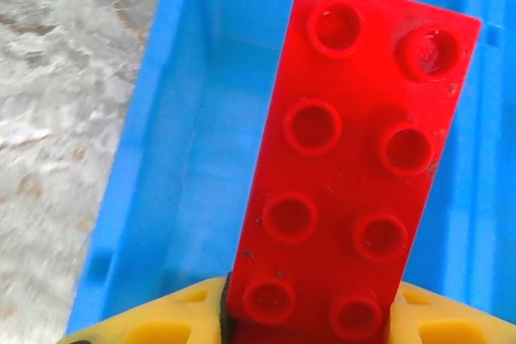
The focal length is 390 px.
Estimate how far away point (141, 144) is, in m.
0.154
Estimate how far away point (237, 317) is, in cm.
7.4
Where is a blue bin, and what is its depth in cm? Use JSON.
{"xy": [142, 164], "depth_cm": 15.7}
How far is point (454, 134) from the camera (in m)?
0.181
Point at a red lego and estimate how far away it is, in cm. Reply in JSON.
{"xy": [358, 154], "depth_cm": 6.7}
